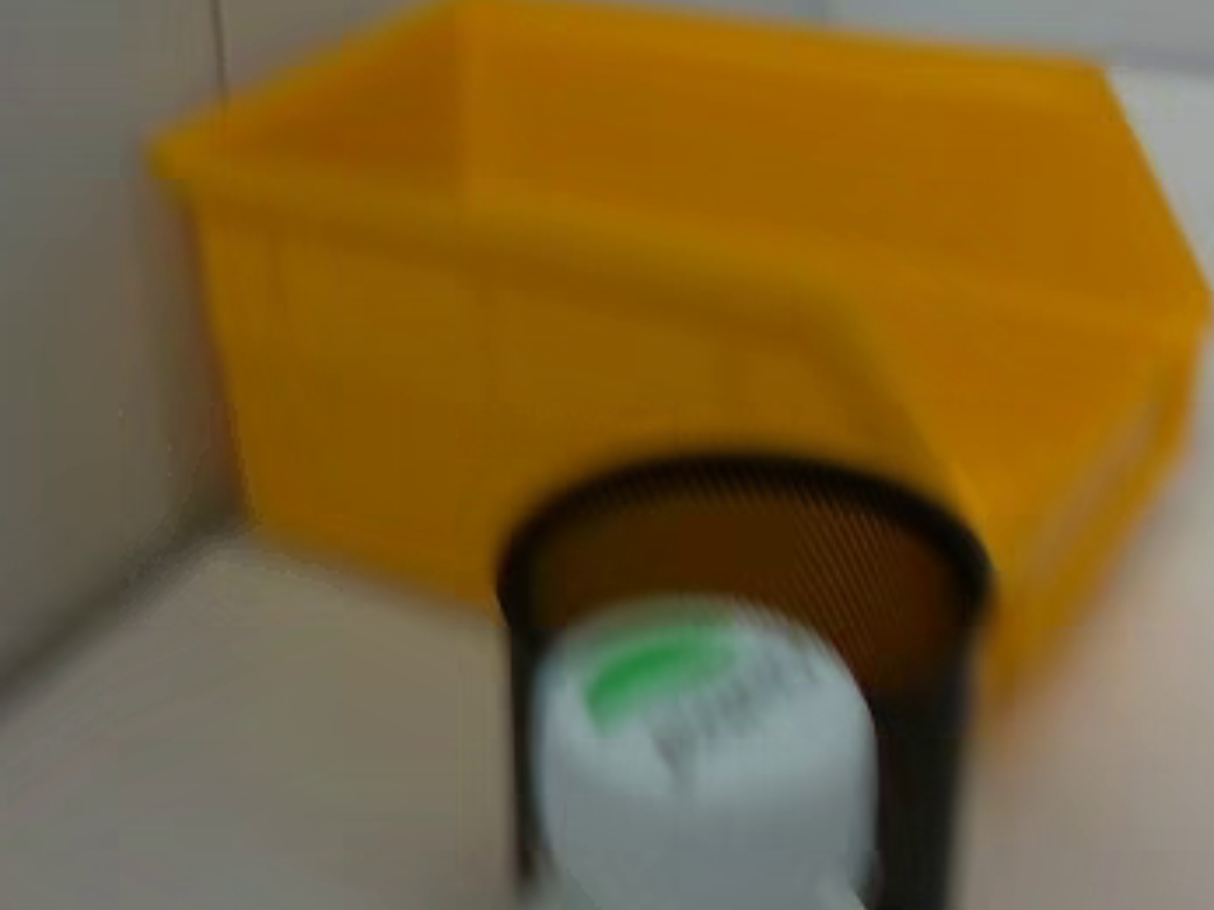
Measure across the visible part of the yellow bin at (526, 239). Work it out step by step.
Physical size ≈ 24.0 cm
Edges: (201, 241), (1190, 394)
Size in pixels = √((1190 - 201)² + (394 - 241)²) = 1001 px
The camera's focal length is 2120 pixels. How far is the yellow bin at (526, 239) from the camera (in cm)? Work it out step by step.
Distance from the camera = focal length × physical size / size in pixels = 2120 × 24.0 / 1001 = 50.8 cm
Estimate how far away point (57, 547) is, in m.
0.531
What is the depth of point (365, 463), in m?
0.533
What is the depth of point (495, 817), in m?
0.465
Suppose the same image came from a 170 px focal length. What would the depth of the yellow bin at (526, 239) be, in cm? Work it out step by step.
Distance from the camera = focal length × physical size / size in pixels = 170 × 24.0 / 1001 = 4.1 cm
